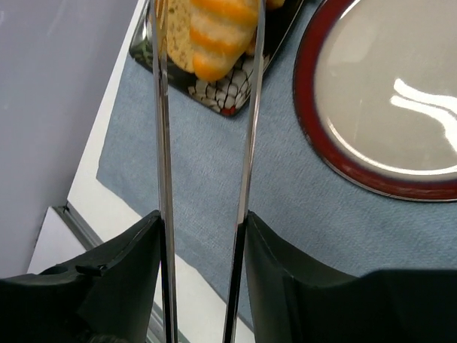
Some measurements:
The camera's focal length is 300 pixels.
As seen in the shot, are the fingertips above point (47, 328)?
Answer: Yes.
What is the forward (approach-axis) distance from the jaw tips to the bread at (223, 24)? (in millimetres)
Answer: About 177 mm.
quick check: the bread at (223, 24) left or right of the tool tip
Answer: Looks like right.
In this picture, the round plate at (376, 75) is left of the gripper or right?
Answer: Easy: right.
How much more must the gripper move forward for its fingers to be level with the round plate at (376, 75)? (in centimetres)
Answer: Estimated 14 cm.
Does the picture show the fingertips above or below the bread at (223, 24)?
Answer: The fingertips appear below the bread at (223, 24) in the picture.
